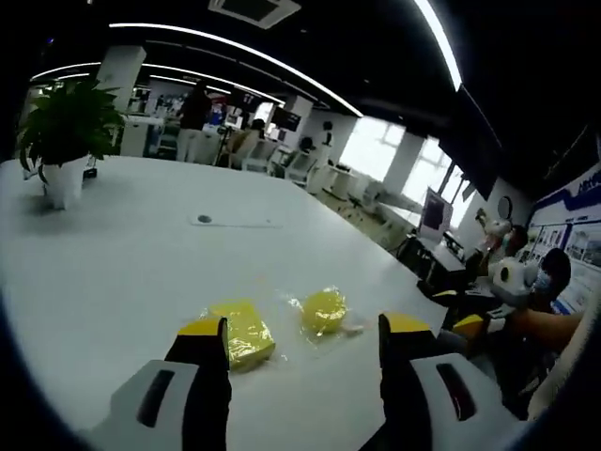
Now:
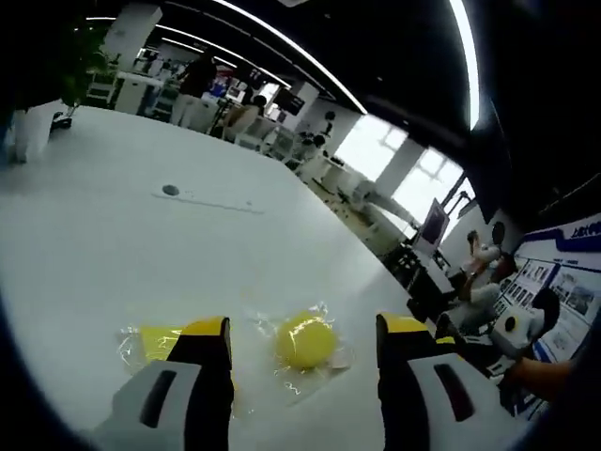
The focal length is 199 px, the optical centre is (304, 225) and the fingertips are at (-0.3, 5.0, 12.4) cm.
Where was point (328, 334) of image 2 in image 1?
[341, 308]
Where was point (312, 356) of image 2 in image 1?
[330, 323]
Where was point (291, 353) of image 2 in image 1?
[313, 321]
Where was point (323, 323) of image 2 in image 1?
[337, 300]
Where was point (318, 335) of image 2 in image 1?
[334, 309]
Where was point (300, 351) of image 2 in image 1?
[320, 320]
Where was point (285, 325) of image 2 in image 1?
[308, 302]
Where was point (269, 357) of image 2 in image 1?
[297, 325]
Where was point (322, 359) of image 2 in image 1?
[338, 325]
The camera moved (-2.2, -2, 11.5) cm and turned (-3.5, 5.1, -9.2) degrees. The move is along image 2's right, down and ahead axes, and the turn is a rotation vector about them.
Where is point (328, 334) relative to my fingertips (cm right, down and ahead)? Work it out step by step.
In image 1: (341, 308)
Lens distortion: too large to triangulate
Depth by eye ≈ 25.0 cm
Right of the camera ≈ 3.4 cm
Down from the camera ≈ 15.5 cm
From the fingertips = (right, down, depth) - fingertips = (3.4, 15.5, 25.0) - (-0.3, 5.0, 12.4) = (3.7, 10.5, 12.6) cm
Between the fingers? no
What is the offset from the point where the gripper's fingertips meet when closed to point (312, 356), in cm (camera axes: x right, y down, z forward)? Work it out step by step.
In image 1: (330, 323)
Lens distortion: too large to triangulate
Depth by eye ≈ 21.1 cm
Right of the camera ≈ 1.0 cm
Down from the camera ≈ 16.5 cm
From the fingertips = (right, down, depth) - fingertips = (1.0, 16.5, 21.1) - (-0.3, 5.0, 12.4) = (1.3, 11.5, 8.7) cm
Between the fingers? no
